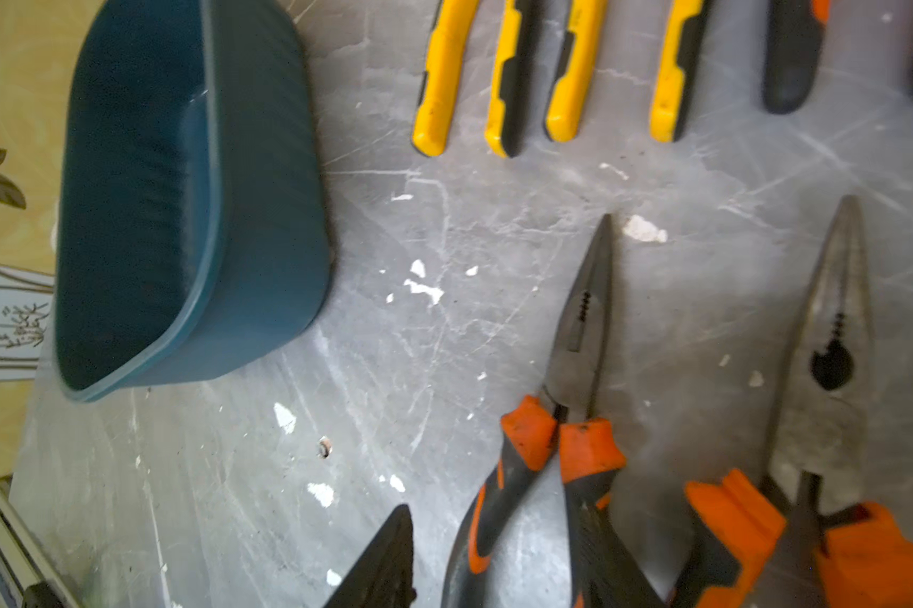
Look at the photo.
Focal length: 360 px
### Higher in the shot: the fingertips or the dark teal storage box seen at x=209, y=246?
the dark teal storage box seen at x=209, y=246

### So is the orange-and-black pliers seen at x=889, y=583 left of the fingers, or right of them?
right

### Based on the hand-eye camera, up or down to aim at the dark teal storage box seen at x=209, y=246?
up

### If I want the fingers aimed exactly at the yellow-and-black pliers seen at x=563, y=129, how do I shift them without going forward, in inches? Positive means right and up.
1.1, 3.5

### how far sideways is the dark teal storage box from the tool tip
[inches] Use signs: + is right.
-4.3

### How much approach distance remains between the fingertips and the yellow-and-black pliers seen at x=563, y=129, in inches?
3.7

